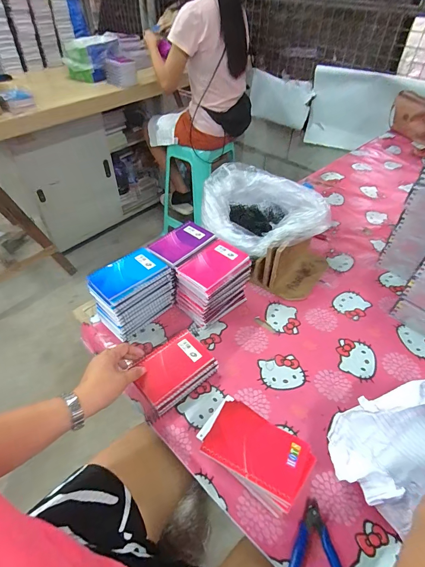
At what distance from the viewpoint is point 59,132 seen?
4.903 ft

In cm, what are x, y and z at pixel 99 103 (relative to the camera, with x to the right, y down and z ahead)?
(-46.0, -73.0, 128.9)

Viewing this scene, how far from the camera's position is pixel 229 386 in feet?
1.92

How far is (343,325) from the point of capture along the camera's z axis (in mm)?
676

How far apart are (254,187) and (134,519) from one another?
0.70 metres

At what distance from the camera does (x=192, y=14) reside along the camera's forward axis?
1.18 meters

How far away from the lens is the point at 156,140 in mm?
1643

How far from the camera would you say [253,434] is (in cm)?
44.9

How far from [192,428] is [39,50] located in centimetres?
188.0

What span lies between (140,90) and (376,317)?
140.7cm

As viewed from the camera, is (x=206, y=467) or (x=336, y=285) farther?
(x=336, y=285)

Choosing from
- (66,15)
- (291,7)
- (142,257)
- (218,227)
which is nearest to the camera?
(142,257)

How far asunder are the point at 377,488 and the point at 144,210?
1951 millimetres

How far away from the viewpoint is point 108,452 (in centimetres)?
57.6

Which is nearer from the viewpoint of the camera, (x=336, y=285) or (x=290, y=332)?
(x=290, y=332)

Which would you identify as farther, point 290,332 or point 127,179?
point 127,179

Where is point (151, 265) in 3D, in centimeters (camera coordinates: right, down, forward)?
(-12.2, -3.5, 63.3)

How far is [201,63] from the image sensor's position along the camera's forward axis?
1297 mm

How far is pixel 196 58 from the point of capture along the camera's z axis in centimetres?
129.0

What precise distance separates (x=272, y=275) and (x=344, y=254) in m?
0.25

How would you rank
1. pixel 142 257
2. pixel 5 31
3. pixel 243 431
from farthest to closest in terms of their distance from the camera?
pixel 5 31, pixel 142 257, pixel 243 431

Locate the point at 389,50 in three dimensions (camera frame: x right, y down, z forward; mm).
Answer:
(833, -1098, 1498)

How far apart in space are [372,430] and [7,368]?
145.5 centimetres
